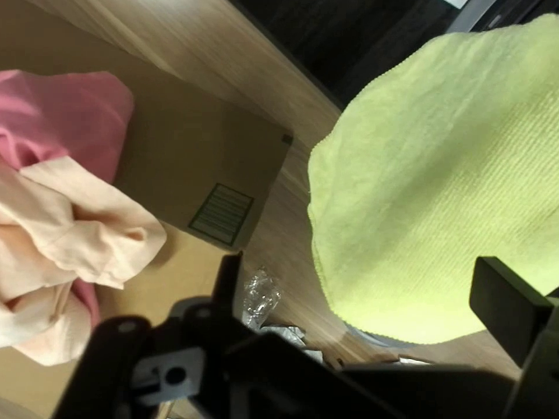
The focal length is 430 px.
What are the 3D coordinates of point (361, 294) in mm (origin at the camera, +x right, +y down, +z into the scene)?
(40, 42, 211)

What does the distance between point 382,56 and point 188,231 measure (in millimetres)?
1001

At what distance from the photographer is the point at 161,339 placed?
4.36 inches

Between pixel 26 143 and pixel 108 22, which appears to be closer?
pixel 26 143

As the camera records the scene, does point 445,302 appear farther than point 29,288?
No

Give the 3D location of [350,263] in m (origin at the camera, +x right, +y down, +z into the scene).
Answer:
(0.037, 0.028, 0.224)

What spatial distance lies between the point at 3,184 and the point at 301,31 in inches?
40.66

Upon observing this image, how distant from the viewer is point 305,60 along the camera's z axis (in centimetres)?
120.3

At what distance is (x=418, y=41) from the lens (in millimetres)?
1120

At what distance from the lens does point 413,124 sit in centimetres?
25.4

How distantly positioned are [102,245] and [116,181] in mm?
59

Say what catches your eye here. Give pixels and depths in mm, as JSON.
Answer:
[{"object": "box", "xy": [177, 145], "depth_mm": 409}, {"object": "towel", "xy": [463, 174], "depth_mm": 172}]

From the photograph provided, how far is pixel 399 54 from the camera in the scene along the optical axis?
45.10 inches

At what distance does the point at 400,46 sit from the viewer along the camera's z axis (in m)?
1.133

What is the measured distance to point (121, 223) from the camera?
0.305 m

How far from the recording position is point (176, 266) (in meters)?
0.339

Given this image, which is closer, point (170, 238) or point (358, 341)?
point (170, 238)

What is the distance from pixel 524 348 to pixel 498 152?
0.073 meters
